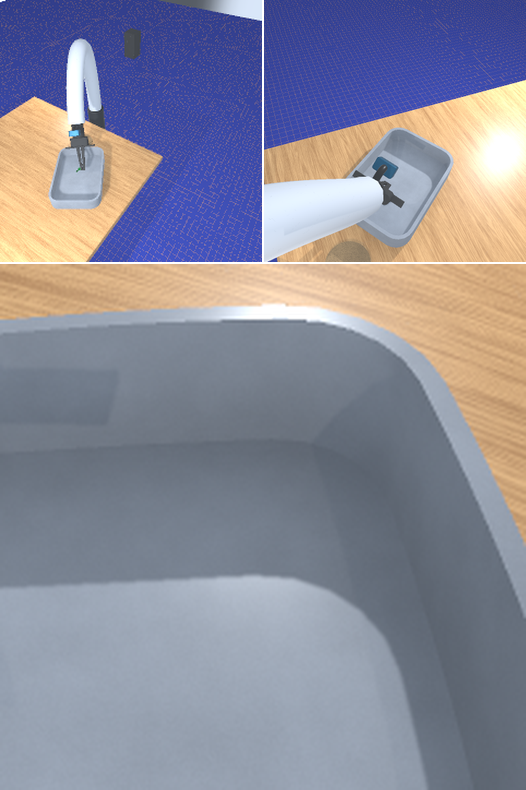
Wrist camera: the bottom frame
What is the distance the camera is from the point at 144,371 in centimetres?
24.6

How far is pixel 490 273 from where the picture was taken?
0.386m

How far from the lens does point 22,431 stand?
0.837 ft

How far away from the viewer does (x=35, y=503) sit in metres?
0.245

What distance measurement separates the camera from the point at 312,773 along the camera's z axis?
0.193 metres

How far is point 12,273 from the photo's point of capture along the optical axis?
351 millimetres

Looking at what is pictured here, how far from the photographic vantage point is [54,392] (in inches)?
9.68

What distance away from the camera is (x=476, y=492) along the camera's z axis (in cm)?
19.6

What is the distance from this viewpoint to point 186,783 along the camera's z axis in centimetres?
18.7
